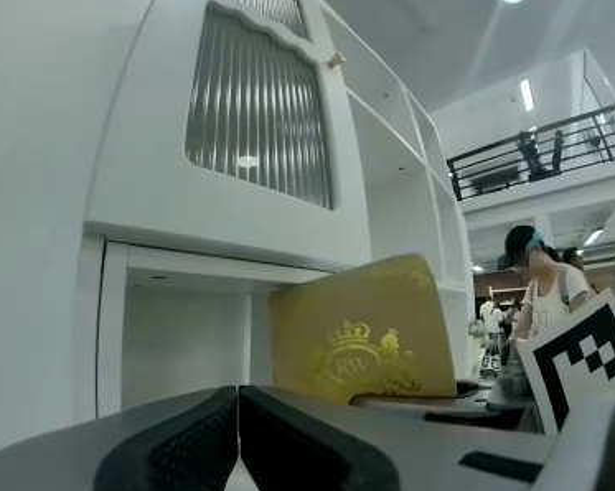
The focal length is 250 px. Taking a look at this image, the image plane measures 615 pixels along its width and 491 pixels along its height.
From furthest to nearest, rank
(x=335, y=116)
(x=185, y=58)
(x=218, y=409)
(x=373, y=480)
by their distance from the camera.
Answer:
(x=335, y=116), (x=185, y=58), (x=218, y=409), (x=373, y=480)

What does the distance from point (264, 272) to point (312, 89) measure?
0.860ft

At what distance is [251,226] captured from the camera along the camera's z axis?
0.19m

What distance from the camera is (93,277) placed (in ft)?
0.37

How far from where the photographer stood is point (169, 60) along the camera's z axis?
0.546ft

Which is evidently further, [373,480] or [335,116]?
[335,116]

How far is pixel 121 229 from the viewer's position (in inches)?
4.80

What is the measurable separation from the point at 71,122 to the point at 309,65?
321mm

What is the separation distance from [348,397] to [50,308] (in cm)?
23.1

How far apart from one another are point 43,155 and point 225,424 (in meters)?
0.24

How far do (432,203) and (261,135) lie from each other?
1.830 feet

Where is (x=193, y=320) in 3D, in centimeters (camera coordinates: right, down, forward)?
(-18.1, 12.3, 36.2)

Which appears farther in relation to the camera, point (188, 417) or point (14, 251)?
point (14, 251)

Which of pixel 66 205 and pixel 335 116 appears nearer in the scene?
pixel 66 205

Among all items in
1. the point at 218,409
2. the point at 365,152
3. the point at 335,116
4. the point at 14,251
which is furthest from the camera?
the point at 365,152

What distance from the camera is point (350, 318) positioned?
196 millimetres

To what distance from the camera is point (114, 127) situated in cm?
12.5

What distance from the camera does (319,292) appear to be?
0.21 meters

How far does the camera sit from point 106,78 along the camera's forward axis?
154mm

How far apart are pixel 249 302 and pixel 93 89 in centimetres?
40.2

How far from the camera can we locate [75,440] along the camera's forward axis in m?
0.04

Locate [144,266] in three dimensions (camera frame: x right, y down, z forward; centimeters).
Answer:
(-10.5, 1.2, 13.8)

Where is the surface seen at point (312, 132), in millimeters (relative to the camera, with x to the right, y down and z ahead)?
(10, -133, 292)
